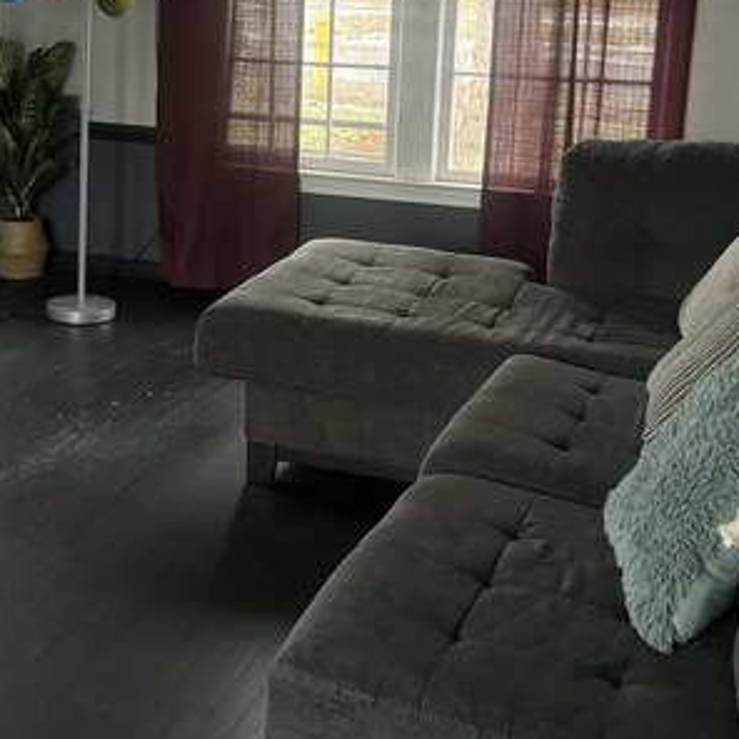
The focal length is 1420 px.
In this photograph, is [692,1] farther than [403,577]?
Yes

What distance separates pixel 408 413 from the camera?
12.4 feet

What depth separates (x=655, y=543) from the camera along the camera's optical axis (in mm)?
2220

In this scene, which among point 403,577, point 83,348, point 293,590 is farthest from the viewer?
point 83,348

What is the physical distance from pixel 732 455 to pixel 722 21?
3.22 metres

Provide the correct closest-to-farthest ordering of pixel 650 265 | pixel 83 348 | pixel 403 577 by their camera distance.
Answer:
pixel 403 577 < pixel 650 265 < pixel 83 348

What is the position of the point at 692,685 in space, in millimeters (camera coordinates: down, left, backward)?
(445, -456, -2096)

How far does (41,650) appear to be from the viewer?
3049 mm

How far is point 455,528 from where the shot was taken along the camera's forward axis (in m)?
2.57

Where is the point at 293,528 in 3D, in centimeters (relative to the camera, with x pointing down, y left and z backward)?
(41, 20, -371)

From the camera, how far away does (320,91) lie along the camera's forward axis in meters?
5.55

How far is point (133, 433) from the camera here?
427 cm

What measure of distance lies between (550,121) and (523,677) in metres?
3.34

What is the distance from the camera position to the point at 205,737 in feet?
9.13

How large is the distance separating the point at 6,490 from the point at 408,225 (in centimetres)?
224

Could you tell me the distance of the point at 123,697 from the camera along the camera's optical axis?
290 centimetres

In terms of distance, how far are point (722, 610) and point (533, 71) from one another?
3.22 m

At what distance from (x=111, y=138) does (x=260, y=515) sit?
2589 millimetres

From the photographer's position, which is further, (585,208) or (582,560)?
(585,208)

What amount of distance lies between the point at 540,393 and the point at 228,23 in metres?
2.67

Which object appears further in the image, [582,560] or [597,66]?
[597,66]

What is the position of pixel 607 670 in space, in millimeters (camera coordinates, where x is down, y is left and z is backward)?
(436, -345, -2145)

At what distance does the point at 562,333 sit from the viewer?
3.84 m
